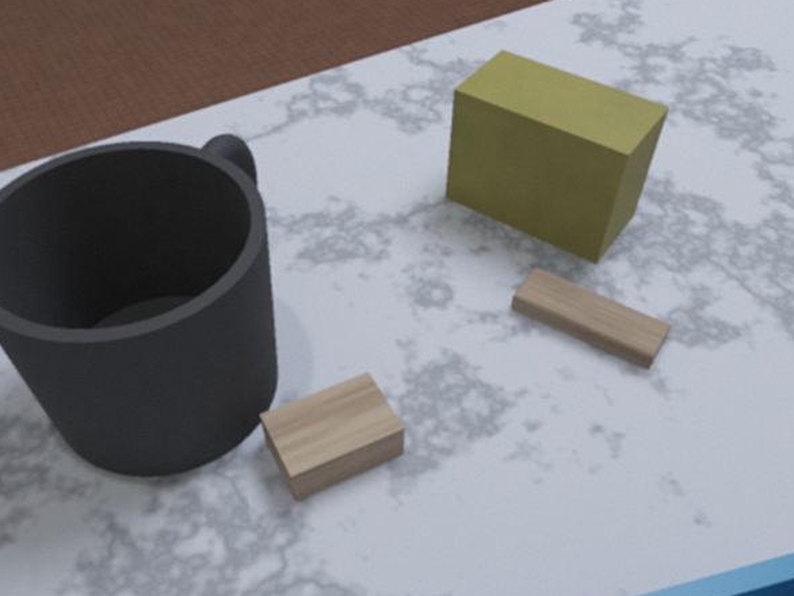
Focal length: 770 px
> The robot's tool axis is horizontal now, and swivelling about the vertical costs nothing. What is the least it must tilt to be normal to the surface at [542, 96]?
90°.
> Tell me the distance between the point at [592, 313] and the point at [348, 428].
106 mm.
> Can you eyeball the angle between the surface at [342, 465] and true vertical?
0°.
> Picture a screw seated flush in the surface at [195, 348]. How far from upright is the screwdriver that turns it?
87°.
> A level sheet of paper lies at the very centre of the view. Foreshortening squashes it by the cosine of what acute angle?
44°.
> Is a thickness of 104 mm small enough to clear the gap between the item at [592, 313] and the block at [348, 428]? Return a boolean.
False
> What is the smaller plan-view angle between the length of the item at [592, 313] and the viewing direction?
59°.
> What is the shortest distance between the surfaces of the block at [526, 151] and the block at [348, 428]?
110 mm.
